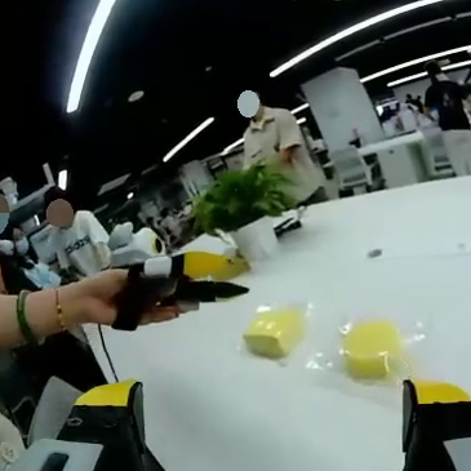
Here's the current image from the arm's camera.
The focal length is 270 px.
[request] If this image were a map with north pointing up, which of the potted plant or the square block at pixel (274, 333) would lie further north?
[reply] The potted plant.
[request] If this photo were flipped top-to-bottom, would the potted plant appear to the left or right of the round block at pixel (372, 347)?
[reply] Left.
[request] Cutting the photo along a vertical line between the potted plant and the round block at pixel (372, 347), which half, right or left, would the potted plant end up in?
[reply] Left.
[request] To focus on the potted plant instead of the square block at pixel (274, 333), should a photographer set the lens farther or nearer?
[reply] Farther.
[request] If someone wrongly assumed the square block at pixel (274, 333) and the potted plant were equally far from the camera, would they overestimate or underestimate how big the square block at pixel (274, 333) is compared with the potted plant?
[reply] Overestimate.
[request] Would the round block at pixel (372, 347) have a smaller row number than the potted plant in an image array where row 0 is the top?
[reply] No.
